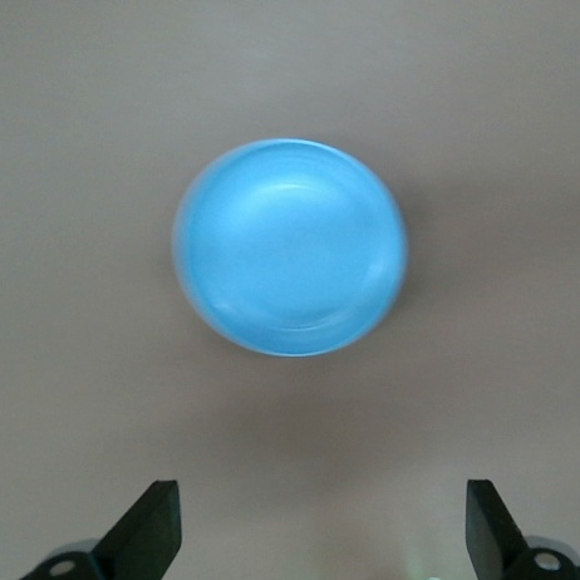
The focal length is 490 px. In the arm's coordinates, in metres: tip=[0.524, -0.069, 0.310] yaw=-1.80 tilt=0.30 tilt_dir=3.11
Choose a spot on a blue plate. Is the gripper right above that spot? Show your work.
Blue plate: at (291, 245)
Going straight down, the gripper lands at: (322, 250)
Gap right in the picture: about -0.028 m
Gap up in the picture: about 0.006 m
Picture right, in the arm's axes = (cos(yaw), sin(yaw)) = (cos(-1.80), sin(-1.80)) = (-0.227, -0.974)
Picture up, in the arm's axes = (-sin(yaw), cos(yaw)) = (0.974, -0.227)
Move = gap right * picture right + gap up * picture up = -0.028 * (-0.227, -0.974) + 0.006 * (0.974, -0.227) = (0.012, 0.026) m
Target = tip + move = (0.524, -0.069) + (0.012, 0.026) = (0.536, -0.043) m
Distance to move = sqrt(0.012^2 + 0.026^2) = 0.029 m
Lined up (within 0.02 m)? 0.029 >= 0.02, so no
